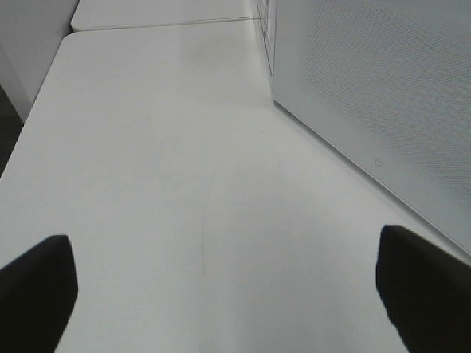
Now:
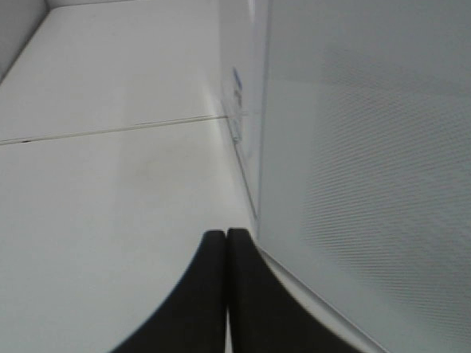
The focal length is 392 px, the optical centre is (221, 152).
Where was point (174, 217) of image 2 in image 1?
[217, 83]
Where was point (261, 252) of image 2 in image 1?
[273, 106]
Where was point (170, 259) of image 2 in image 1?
[214, 105]
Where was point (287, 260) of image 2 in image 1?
[288, 106]
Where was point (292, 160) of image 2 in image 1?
[293, 34]
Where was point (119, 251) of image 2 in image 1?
[182, 99]
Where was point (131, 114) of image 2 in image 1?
[188, 13]
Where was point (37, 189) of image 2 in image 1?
[125, 60]
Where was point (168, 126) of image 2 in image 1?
[216, 23]
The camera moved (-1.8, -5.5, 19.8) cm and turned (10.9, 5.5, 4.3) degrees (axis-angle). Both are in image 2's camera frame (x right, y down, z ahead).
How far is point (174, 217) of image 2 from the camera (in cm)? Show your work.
Match in image 1: (217, 83)
Lens distortion: small
Without the rotation = (217, 83) rotated by (-10.9, -5.5, -4.3) degrees = (177, 160)
Disparity in y = 160 - 217 = -57 px
Pixels from centre = 160 - 152 = 8 px
Depth = (focal length × move down - pixels from centre × move ahead) / disparity = (392 × (-5.5) - 8 × 19.8) / (-57) = (-2156 - 158.4) / (-57) = -2314.4 / (-57) = 40.6 cm
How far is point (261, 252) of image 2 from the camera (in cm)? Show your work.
Match in image 1: (273, 106)
Lens distortion: small
Without the rotation = (273, 106) rotated by (-10.9, -5.5, -4.3) degrees = (234, 179)
Disparity in y = 179 - 252 = -73 px
Pixels from centre = 179 - 152 = 27 px
Depth = (focal length × move down - pixels from centre × move ahead) / disparity = (392 × (-5.5) - 27 × 19.8) / (-73) = (-2156 - 534.6) / (-73) = -2690.6 / (-73) = 36.9 cm
